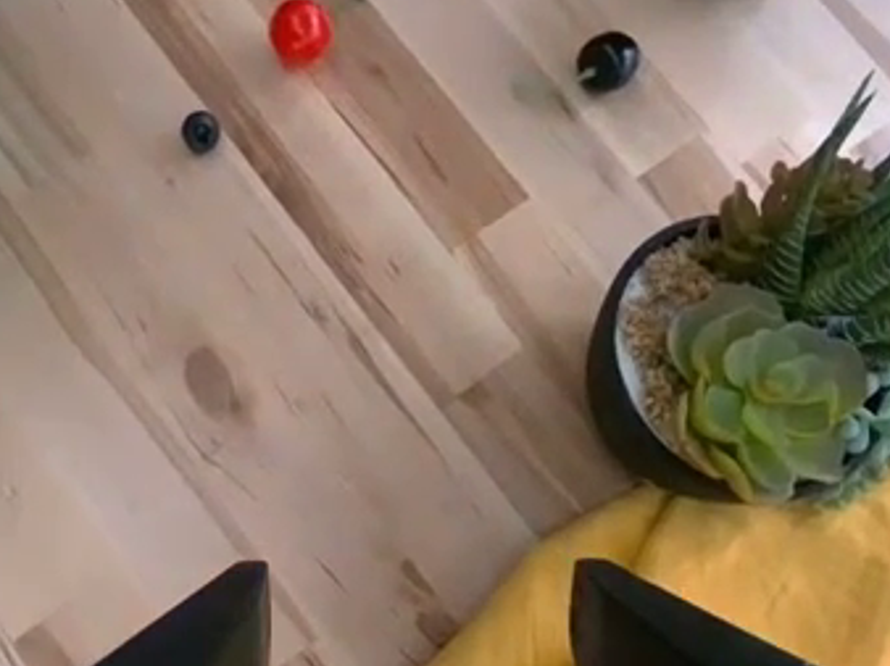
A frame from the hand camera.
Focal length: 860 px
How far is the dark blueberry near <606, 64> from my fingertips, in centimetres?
31.8 cm
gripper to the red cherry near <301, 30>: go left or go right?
left
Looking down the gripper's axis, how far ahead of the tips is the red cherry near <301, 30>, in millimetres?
284 mm
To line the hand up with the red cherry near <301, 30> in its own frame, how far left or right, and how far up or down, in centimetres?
left by 3.1 cm, up by 9.4 cm
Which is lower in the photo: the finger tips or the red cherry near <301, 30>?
the finger tips
